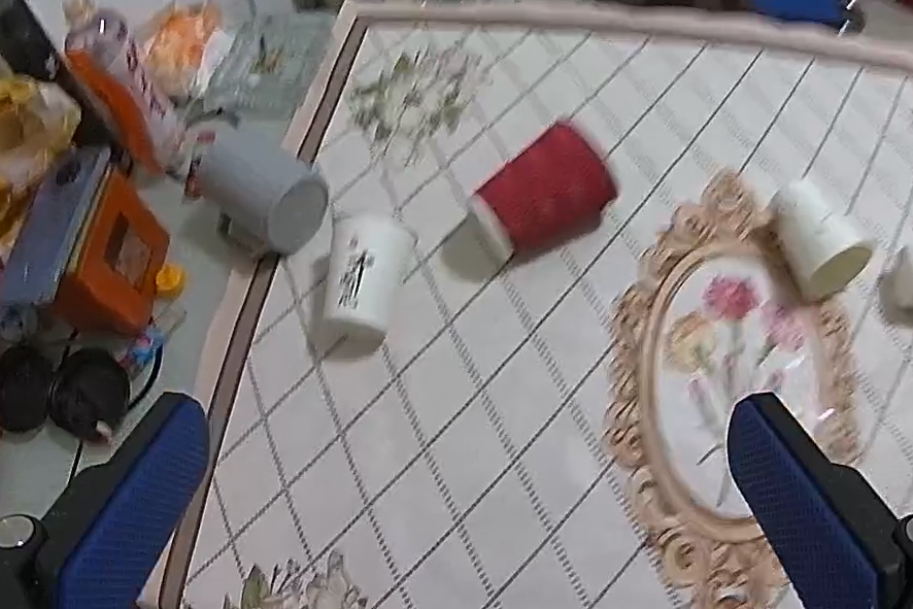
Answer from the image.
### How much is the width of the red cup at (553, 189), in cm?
around 7.8 centimetres

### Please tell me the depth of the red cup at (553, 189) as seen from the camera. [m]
around 0.490 metres

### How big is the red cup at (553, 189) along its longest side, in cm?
around 11.4 centimetres

